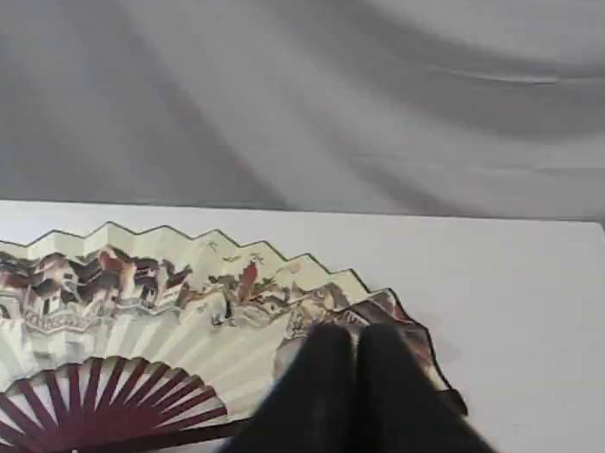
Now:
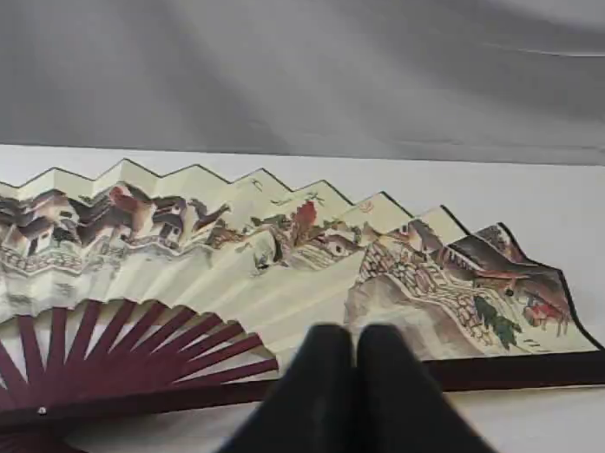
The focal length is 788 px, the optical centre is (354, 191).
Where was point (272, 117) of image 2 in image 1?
[228, 122]
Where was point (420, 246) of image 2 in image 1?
[332, 304]
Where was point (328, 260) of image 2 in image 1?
[265, 318]
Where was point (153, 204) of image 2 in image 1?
[133, 264]
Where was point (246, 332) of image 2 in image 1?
[205, 385]
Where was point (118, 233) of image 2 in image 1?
[109, 295]
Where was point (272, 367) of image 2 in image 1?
[224, 412]
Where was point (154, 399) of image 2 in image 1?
[146, 441]
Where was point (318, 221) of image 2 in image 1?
[259, 279]
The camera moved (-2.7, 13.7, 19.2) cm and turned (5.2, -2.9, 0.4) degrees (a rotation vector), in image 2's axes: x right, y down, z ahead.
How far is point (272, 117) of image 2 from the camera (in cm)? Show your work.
In image 1: (228, 122)
Lens distortion: small
With the camera's turn undone = (228, 122) rotated by (-5.2, 2.9, -0.4) degrees = (269, 195)
Disparity in y = 195 - 117 = 78 px
Pixels from centre = 195 - 191 = 4 px
Depth = (focal length × move down - pixels from centre × move ahead) / disparity = (788 × 13.7 - 4 × 19.2) / 78 = (10795.6 - 76.8) / 78 = 10718.8 / 78 = 137.4 cm
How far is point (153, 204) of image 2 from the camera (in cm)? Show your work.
In image 1: (133, 264)
Lens distortion: small
With the camera's turn undone = (133, 264) rotated by (-5.2, 2.9, -0.4) degrees = (174, 337)
Disparity in y = 337 - 204 = 133 px
Pixels from centre = 337 - 191 = 146 px
Depth = (focal length × move down - pixels from centre × move ahead) / disparity = (788 × 13.7 - 146 × 19.2) / 133 = (10795.6 - 2803.2) / 133 = 7992.4 / 133 = 60.1 cm
